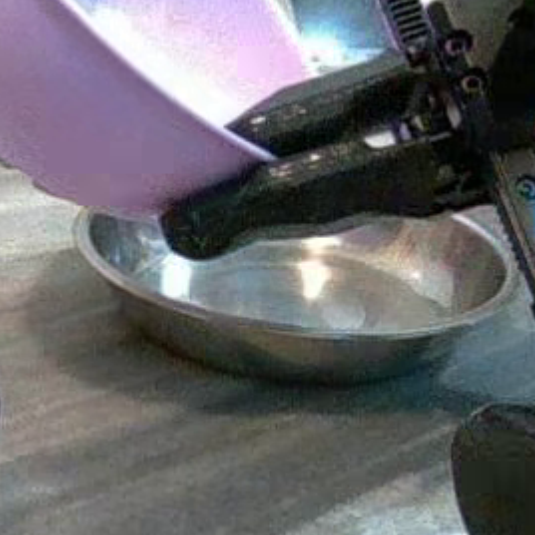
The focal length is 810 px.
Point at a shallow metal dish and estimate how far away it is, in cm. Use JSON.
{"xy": [366, 304], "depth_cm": 30.1}
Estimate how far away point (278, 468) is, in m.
0.22
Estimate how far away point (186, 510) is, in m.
0.20
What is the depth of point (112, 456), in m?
0.22
